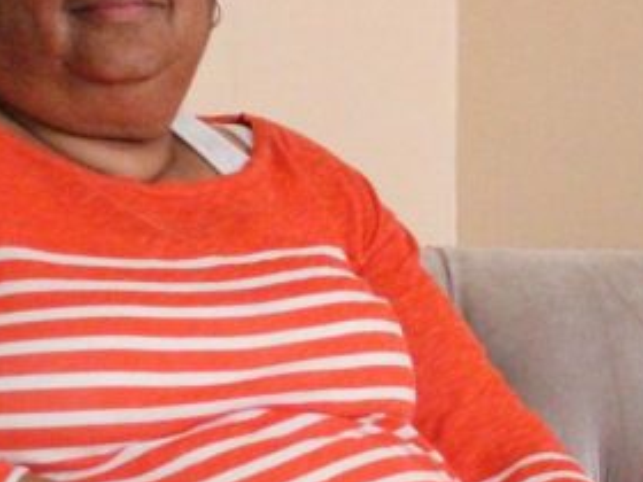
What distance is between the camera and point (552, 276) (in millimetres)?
1812

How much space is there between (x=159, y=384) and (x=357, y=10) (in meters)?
1.24

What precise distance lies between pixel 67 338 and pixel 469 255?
63cm

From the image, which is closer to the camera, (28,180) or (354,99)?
(28,180)

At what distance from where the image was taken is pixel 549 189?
2.55 meters

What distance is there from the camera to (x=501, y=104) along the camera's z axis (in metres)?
2.58

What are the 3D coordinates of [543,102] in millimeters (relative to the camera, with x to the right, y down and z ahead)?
(282, -177, 2547)

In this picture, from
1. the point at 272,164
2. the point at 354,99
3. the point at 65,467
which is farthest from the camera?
the point at 354,99

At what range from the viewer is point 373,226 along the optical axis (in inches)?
62.9

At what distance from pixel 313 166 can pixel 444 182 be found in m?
1.05

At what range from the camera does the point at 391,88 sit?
2538mm

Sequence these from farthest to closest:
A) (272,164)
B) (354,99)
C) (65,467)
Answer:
1. (354,99)
2. (272,164)
3. (65,467)

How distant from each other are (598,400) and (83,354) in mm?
610

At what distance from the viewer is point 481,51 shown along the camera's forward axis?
102 inches

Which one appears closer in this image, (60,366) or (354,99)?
(60,366)

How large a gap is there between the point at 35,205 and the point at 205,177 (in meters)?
0.19

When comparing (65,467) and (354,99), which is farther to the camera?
(354,99)

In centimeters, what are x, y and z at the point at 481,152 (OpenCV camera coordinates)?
(21, -12, 261)

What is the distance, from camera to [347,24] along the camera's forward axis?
247 cm

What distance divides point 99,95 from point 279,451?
297 millimetres

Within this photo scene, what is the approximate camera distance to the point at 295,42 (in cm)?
239

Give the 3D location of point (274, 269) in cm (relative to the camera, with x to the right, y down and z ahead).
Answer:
(-3, 2, 142)

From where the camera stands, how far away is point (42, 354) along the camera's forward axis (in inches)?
50.5
